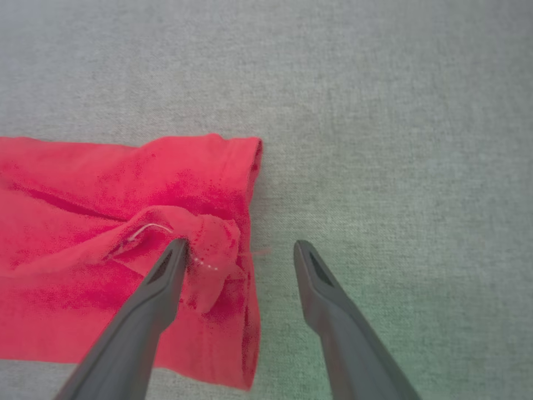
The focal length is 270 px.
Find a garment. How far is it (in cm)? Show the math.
Pixel: (20, 194)
Opposite edges: (69, 362), (72, 143)
Span in pixels = sqrt((72 - 69)**2 + (362 - 143)**2) = 219 px
True span ~ 12.5 cm
Distance = focal length * true span / span in pixels = 270 * 12.5 / 219 = 15.4 cm
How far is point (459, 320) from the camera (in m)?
0.114
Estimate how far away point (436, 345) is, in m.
0.114
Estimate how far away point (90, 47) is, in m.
0.196
